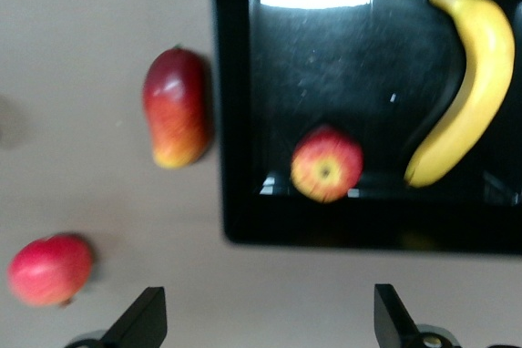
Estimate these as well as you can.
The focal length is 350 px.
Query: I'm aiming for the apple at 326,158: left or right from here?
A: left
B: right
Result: B
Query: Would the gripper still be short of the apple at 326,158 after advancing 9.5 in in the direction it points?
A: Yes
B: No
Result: B
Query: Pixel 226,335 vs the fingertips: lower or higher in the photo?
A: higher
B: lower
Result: B
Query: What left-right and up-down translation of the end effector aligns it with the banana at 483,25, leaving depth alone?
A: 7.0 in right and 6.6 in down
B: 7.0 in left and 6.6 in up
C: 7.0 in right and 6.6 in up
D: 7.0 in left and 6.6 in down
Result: C
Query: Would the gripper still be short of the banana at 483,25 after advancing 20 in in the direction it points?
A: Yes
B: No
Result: B
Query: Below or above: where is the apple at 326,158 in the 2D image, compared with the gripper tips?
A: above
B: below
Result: A
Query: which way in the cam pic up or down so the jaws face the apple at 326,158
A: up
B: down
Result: A
